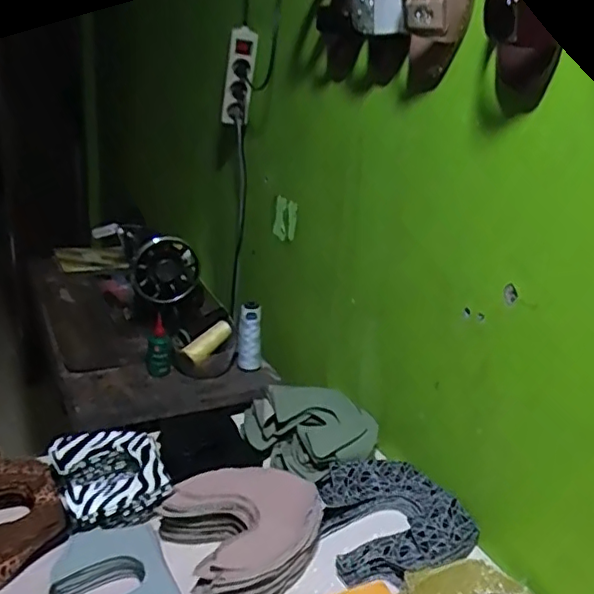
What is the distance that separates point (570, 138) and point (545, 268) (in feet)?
0.441

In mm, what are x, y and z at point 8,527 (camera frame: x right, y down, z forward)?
(-355, 283, 737)

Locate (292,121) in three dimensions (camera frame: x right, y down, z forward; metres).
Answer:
(-0.008, -0.327, 1.117)

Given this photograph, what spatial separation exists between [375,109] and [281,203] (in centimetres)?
32.0

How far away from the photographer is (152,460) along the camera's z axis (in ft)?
2.658

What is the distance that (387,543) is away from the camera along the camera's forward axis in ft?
2.390

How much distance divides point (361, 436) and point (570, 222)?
43.2 cm

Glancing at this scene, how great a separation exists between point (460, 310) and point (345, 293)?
0.864ft

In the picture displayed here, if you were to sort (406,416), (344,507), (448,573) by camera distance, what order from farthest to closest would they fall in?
(406,416) → (344,507) → (448,573)

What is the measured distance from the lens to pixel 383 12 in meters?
0.731

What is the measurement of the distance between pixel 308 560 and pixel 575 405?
349 millimetres

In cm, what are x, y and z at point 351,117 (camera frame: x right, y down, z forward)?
(8.4, -27.6, 92.3)

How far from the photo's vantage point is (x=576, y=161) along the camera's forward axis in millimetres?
589

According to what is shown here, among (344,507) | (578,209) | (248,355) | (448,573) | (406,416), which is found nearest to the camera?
(578,209)

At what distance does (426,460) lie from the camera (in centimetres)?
84.7

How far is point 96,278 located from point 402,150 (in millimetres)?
935

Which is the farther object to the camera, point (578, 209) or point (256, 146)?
point (256, 146)

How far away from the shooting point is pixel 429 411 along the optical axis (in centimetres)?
82.9

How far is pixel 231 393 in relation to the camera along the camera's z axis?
1099mm

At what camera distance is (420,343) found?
2.716 feet

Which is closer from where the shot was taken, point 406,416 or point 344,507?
point 344,507

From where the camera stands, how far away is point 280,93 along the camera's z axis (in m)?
1.092

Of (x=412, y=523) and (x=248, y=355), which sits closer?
(x=412, y=523)
